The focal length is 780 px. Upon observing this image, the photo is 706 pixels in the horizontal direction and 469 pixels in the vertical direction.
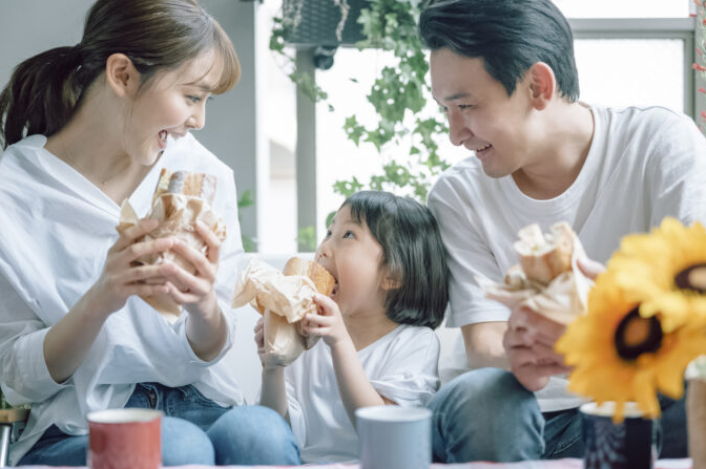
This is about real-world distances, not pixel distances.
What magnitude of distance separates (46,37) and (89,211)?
1592 mm

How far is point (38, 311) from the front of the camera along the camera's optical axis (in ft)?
4.94

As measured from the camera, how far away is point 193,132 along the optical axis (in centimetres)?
283

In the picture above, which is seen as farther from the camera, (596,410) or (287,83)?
(287,83)

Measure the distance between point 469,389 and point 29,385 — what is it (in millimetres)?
799

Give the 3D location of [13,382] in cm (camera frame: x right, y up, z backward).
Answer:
(-63, -28, -146)

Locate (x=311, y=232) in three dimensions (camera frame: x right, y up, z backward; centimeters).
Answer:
(-15, 1, -289)

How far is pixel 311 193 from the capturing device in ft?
9.91

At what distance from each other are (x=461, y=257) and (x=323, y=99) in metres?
1.31

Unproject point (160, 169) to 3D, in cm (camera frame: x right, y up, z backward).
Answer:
(-42, 14, -168)

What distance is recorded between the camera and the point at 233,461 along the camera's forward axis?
136 cm

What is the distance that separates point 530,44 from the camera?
1579 mm

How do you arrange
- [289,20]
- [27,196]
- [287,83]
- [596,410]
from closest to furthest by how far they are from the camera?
1. [596,410]
2. [27,196]
3. [289,20]
4. [287,83]

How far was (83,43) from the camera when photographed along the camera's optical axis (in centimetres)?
162

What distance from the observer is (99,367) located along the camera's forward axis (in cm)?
149

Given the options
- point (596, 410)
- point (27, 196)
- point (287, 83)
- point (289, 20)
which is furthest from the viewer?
point (287, 83)

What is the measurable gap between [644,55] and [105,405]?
2.53 metres

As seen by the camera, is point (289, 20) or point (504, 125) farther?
point (289, 20)

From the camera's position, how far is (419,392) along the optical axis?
63.8 inches

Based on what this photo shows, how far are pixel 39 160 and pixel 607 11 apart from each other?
91.6 inches

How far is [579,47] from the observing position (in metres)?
3.10

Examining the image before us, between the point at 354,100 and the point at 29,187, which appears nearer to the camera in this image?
the point at 29,187

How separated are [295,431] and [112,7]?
3.14ft
